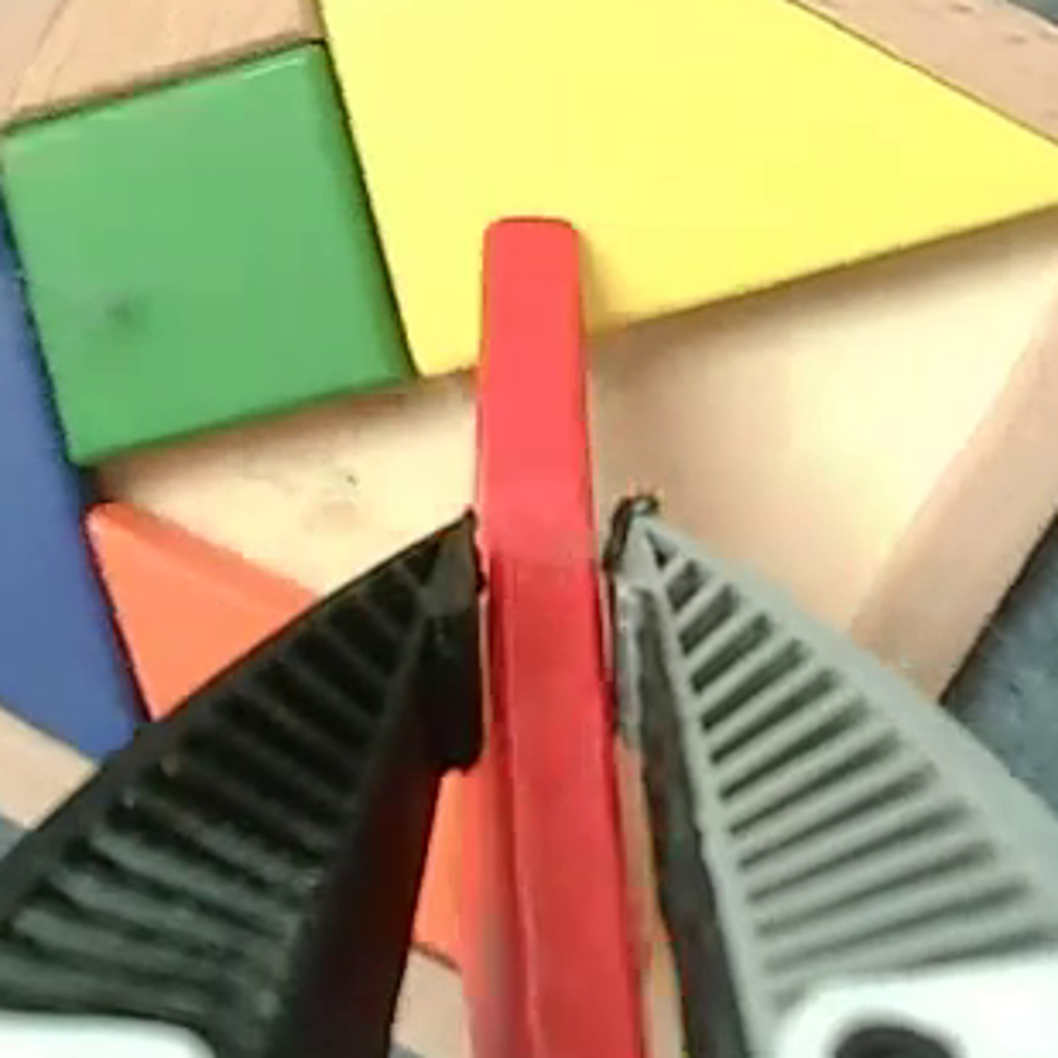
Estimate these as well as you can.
Could you estimate how far the green square is from the camera? Roughly is fine.
15 cm

Looking at the picture, what's the actual width of the green square? Roughly is fine.
4 cm

Checking: how far is the big yellow triangle from my camera right now? Roughly is fine.
15 cm

